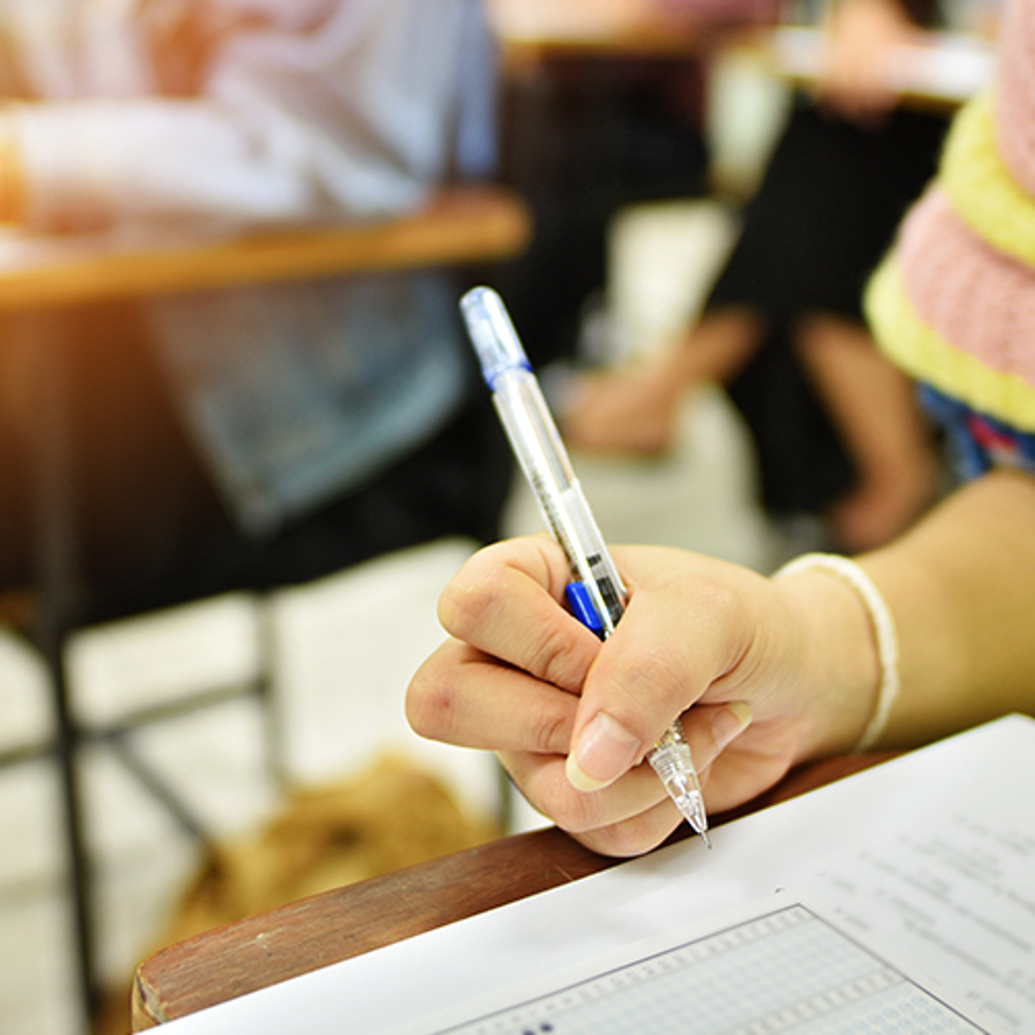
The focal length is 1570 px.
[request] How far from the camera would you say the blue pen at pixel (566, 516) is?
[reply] Depth: 35.8 centimetres.
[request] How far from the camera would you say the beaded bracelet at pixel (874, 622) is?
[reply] Depth: 40.6 centimetres.
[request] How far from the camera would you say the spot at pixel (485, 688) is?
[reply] Depth: 35.4 centimetres.
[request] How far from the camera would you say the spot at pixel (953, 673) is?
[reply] Depth: 41.4 centimetres.
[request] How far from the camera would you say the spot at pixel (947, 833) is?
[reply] Depth: 35.1 centimetres.
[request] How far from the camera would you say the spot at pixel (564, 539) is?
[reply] Depth: 36.2 centimetres.
